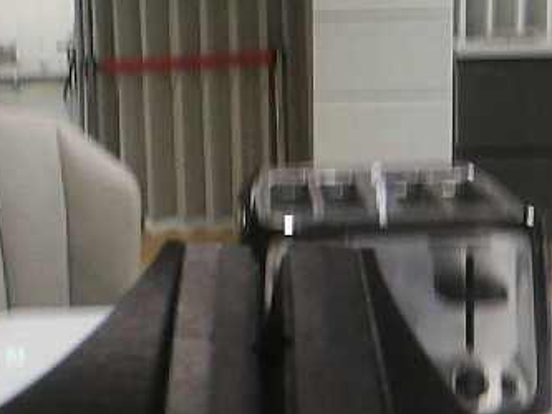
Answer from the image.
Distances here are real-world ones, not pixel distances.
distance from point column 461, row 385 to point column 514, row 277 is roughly 9.4 centimetres
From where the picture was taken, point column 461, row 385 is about 66.1 centimetres away.
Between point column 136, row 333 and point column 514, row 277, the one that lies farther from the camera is point column 514, row 277.
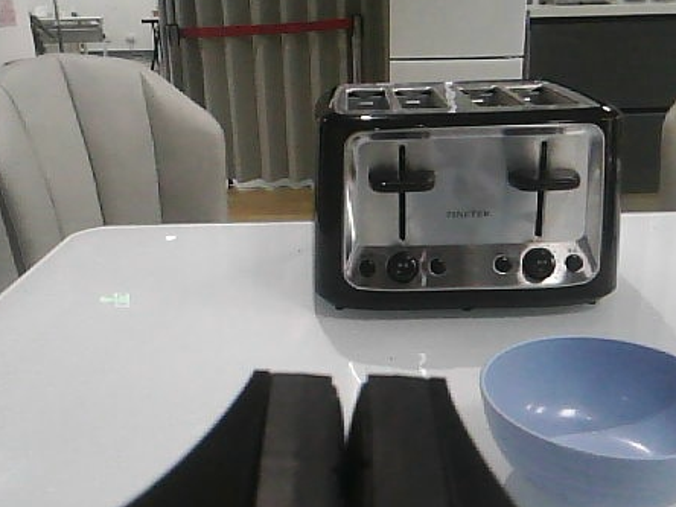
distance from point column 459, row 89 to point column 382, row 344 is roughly 30.5 centimetres
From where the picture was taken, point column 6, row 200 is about 135.5 centimetres away.
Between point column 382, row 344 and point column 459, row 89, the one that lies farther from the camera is point column 459, row 89.
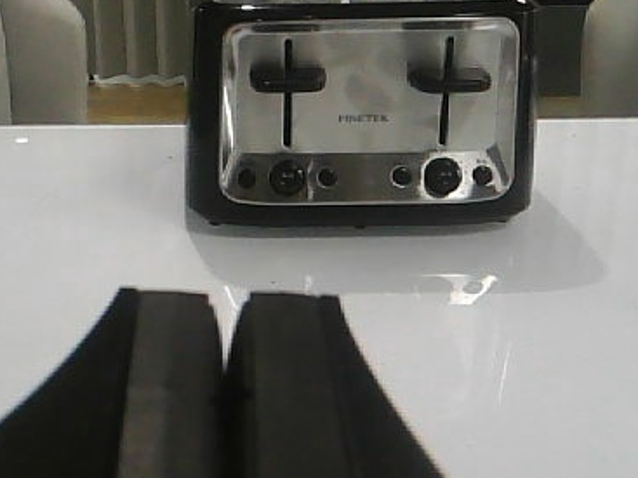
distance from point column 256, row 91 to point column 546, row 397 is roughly 28.2 centimetres
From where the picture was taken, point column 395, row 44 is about 60.2 centimetres away.
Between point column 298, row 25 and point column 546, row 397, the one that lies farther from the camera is point column 298, row 25.
